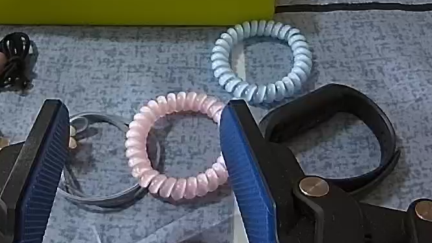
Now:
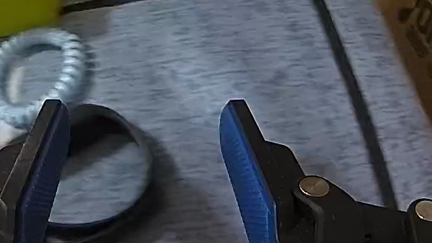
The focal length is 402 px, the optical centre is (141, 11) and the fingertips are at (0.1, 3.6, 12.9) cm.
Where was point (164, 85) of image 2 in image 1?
[375, 77]
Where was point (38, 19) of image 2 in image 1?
[260, 12]
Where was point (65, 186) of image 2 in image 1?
[311, 155]
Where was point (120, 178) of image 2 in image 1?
[356, 148]
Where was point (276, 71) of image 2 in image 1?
out of view
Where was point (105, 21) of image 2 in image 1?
[315, 23]
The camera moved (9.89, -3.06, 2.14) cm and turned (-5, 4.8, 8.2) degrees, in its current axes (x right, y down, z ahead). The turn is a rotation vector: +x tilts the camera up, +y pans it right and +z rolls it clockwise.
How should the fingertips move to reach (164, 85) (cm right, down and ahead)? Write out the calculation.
Match in image 1: (375, 77)
Lens distortion: too large to triangulate
Estimated depth: about 17.2 cm
Right of the camera = (x - centre x) * depth / focal length = (164 - 141) * 17.2 / 402 = 1.0 cm
Down from the camera = (y - centre y) * depth / focal length = (85 - 11) * 17.2 / 402 = 3.2 cm
From the fingertips = (right, down, depth) - fingertips = (1.0, 3.2, 17.2) - (0.1, 3.6, 12.9) = (0.9, -0.4, 4.3) cm
Between the fingers? no
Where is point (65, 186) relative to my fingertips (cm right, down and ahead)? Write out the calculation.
Match in image 1: (311, 155)
Lens distortion: too large to triangulate
Estimated depth: about 14.6 cm
Right of the camera: about -3.0 cm
Down from the camera: about 6.9 cm
From the fingertips = (right, down, depth) - fingertips = (-3.0, 6.9, 14.6) - (0.1, 3.6, 12.9) = (-3.1, 3.3, 1.7) cm
Between the fingers? no
